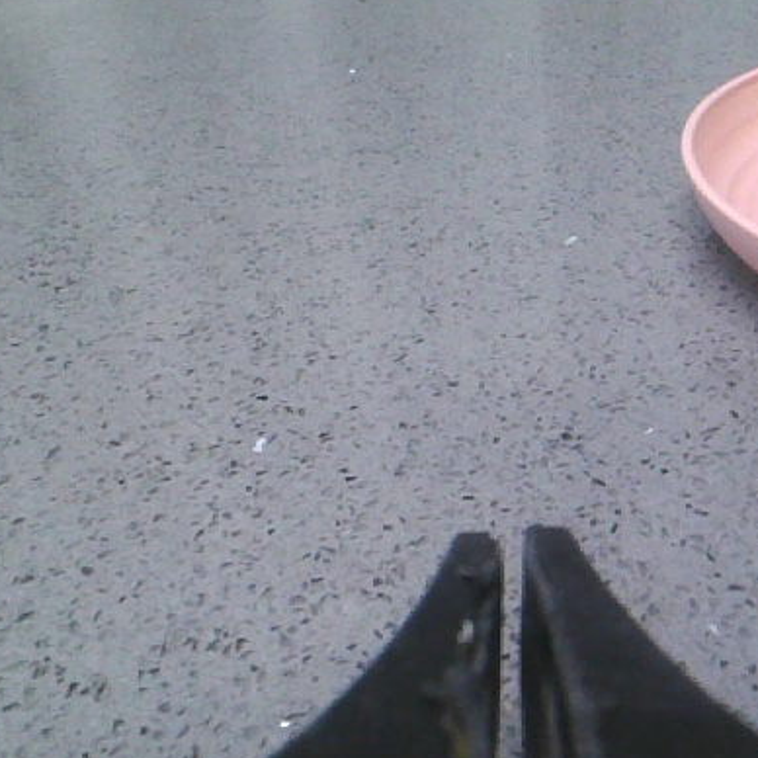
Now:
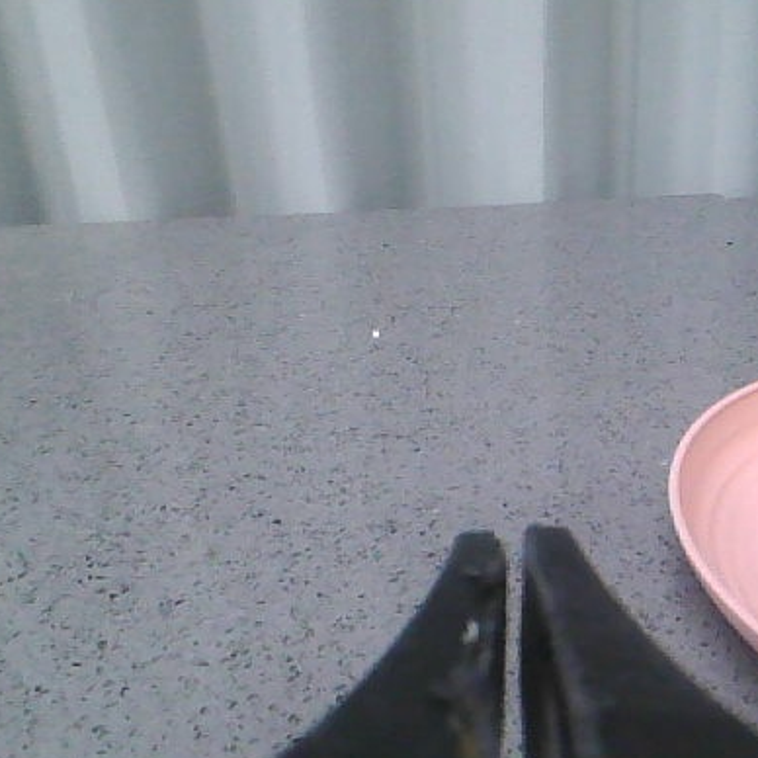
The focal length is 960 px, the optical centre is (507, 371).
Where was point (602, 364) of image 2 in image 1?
[605, 84]
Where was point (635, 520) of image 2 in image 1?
[645, 206]
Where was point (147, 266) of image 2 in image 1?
[103, 26]
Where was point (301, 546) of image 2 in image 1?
[272, 239]
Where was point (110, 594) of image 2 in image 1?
[58, 283]
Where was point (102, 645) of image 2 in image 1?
[49, 324]
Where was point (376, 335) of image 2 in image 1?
[354, 70]
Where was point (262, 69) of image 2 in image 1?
out of view
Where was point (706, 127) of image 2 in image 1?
out of view
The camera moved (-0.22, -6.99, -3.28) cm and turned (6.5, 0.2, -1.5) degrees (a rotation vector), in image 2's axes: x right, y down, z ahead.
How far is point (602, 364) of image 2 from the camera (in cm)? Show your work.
Match in image 1: (605, 84)
Lens distortion: small
With the camera's turn undone = (605, 84) rotated by (-6.5, -0.2, 1.5) degrees = (605, 202)
Shift in y = 202 - 364 = -162 px
Pixels from centre = 202 - 371 = -169 px
Depth = (focal length × move down - pixels from centre × move ahead) / shift = (960 × (-6.99) - (-169) × (-3.28)) / (-162) = (-6710.4 - 554.32) / (-162) = -7264.72 / (-162) = 44.8 cm
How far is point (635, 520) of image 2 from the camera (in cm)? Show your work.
Match in image 1: (645, 206)
Lens distortion: small
With the camera's turn undone = (645, 206) rotated by (-6.5, -0.2, 1.5) degrees = (643, 320)
Shift in y = 320 - 520 = -200 px
Pixels from centre = 320 - 371 = -51 px
Depth = (focal length × move down - pixels from centre × move ahead) / shift = (960 × (-6.99) - (-51) × (-3.28)) / (-200) = (-6710.4 - 167.28) / (-200) = -6877.68 / (-200) = 34.4 cm
